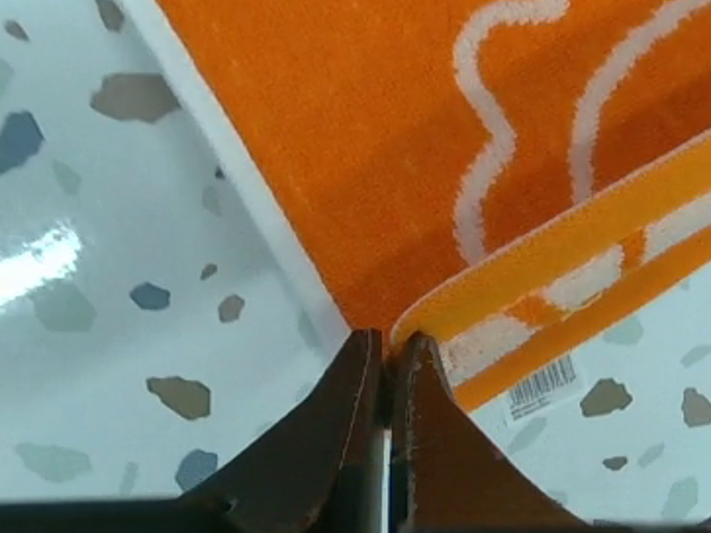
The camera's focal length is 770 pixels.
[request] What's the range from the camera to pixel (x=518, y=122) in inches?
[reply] 7 in
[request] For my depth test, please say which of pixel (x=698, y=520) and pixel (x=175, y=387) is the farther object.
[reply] Pixel (x=175, y=387)
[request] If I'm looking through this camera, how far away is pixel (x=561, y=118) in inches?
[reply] 7 in
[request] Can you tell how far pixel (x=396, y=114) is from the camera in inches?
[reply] 7 in
